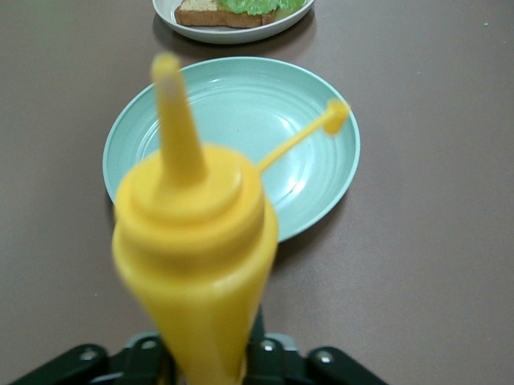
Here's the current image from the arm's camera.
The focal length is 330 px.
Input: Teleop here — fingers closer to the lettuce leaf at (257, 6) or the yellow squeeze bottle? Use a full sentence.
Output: The fingertips lie closer to one of the lettuce leaf at (257, 6) and the yellow squeeze bottle: the yellow squeeze bottle.
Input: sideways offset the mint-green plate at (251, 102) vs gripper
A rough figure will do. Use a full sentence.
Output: The left/right displacement of the mint-green plate relative to the tool tip is 22 mm to the right.
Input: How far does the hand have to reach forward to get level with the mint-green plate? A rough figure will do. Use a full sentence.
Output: Along where the gripper points, the separation between its tips and the mint-green plate is 157 mm.
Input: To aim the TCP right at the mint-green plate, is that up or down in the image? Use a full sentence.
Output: For the jaws to point directly at the mint-green plate, the camera frame direction is up.
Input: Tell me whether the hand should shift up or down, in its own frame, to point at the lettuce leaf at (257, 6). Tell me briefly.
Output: Go up.
